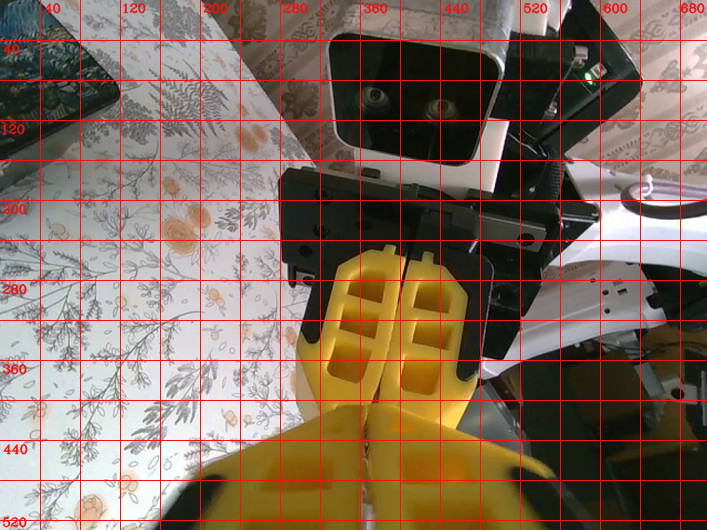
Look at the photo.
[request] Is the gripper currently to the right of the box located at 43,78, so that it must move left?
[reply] Yes.
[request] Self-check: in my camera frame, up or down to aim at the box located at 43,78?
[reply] up
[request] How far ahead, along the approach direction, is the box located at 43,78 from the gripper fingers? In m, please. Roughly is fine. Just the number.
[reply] 0.22
